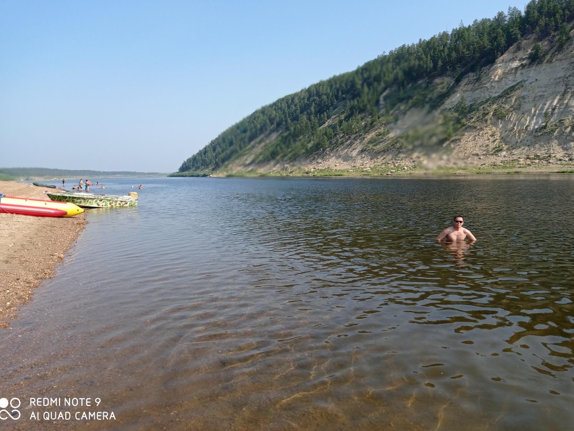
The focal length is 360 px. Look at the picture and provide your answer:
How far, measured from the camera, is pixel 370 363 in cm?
753

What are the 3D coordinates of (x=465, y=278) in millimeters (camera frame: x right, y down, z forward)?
(6483, 2292, 13089)

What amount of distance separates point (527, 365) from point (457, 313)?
8.72 feet

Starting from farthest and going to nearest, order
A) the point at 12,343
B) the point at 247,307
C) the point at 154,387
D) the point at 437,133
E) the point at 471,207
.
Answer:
the point at 437,133, the point at 471,207, the point at 247,307, the point at 12,343, the point at 154,387

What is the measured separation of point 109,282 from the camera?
539 inches

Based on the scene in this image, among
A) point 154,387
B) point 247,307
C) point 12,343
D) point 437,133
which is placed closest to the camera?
point 154,387

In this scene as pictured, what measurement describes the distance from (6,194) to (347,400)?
55.9 metres

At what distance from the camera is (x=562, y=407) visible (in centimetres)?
607

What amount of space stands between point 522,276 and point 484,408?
28.7 ft

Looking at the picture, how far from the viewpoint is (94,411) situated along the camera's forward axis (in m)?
6.22

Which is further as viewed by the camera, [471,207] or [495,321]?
[471,207]

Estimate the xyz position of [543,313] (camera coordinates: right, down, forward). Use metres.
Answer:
(6.99, 2.67, 9.83)

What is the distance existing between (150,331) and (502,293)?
34.7ft

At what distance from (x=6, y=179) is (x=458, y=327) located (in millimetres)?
58512

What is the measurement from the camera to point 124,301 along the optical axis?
11.5m

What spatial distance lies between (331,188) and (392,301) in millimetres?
55424

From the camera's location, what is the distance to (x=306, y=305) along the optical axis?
1096 centimetres

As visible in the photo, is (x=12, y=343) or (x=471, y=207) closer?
(x=12, y=343)

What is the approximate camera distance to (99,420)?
5.95 m

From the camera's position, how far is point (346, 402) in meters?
6.29

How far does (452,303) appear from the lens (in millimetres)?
10754

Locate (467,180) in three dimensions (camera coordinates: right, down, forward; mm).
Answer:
(33878, -6612, 67262)
